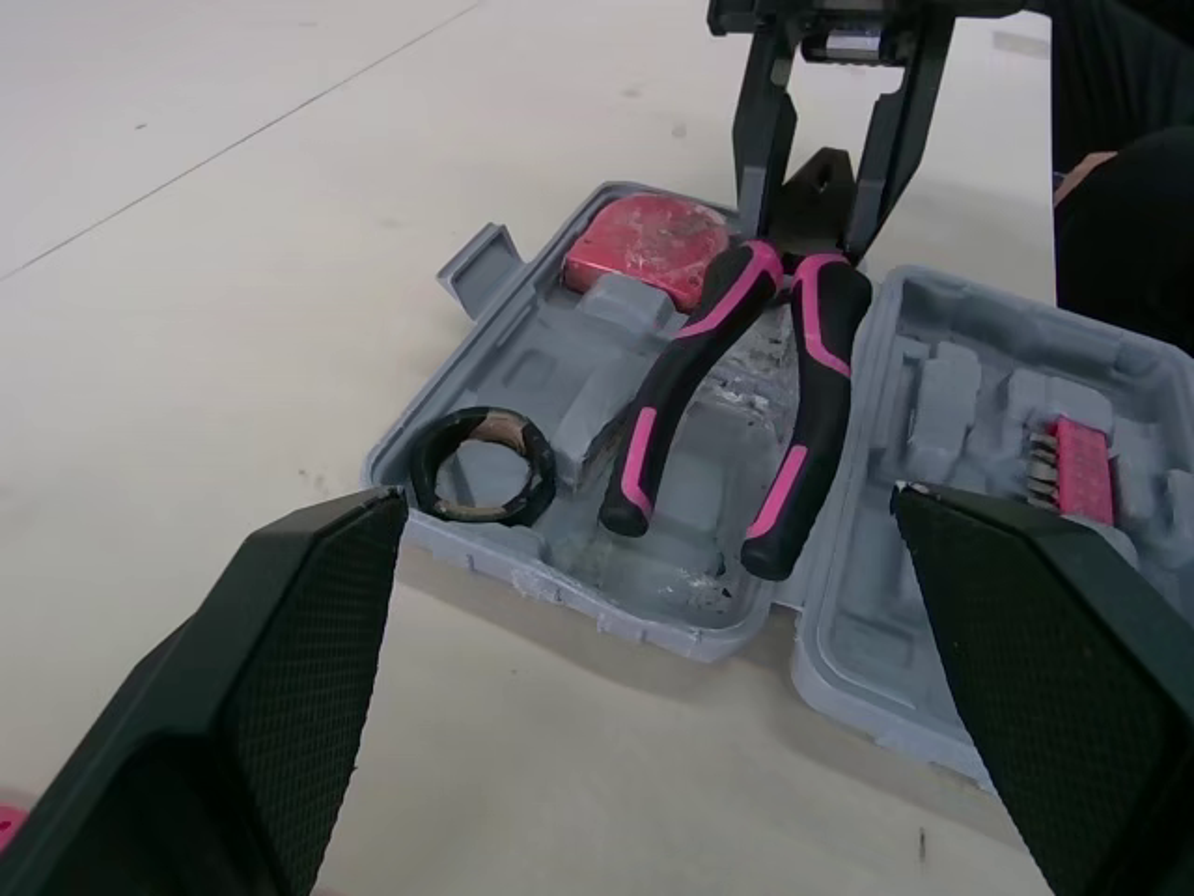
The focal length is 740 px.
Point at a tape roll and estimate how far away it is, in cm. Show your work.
Location: (428, 482)
Endpoints: (409, 466), (555, 466)
Size in pixels = 555 - 409 = 146 px
Physical size ≈ 4.2 cm
Distance from the camera = focal length · physical size / size in pixels = 740 · 4.2 / 146 = 21.3 cm
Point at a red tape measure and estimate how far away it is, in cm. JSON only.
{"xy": [644, 247], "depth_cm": 29.2}
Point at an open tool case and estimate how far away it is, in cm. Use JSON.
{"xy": [560, 583], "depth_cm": 18.6}
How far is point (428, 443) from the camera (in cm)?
21.9
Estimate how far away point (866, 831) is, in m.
0.170
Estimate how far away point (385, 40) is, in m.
0.473
